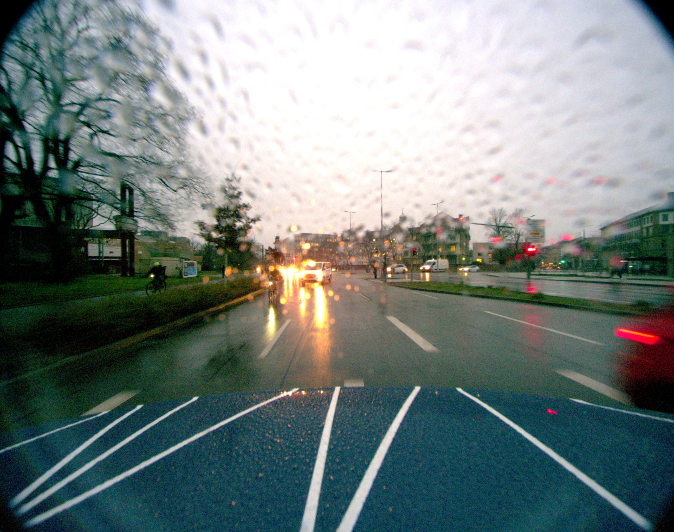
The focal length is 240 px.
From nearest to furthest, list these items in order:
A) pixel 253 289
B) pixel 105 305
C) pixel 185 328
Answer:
pixel 105 305 < pixel 185 328 < pixel 253 289

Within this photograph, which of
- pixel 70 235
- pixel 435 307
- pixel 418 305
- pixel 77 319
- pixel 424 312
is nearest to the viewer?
pixel 77 319

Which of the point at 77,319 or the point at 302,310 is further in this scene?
the point at 302,310

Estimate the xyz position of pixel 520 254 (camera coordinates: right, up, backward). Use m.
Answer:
(59.81, 4.49, -77.84)

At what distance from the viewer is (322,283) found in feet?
67.2

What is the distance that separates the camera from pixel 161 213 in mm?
14805

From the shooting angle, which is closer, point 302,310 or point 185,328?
point 185,328

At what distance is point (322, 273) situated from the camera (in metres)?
20.4

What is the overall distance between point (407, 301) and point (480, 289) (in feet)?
18.5

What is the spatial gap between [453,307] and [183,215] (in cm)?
1827

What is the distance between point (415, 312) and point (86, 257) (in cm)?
3570

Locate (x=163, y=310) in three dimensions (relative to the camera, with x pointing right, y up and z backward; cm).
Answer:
(-530, -125, -717)

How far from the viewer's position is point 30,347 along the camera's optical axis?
14.7 feet

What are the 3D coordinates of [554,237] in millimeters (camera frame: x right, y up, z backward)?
(21380, 3045, -23413)

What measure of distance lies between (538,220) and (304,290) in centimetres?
2490

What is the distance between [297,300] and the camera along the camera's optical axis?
1206cm

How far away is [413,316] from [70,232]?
21765mm

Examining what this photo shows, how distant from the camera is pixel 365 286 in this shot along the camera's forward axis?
18.2 m

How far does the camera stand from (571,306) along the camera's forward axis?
797cm

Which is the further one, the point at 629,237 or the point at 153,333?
the point at 629,237

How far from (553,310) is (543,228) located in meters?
22.3

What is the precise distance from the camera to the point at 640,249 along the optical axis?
76830mm

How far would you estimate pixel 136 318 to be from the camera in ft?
19.6
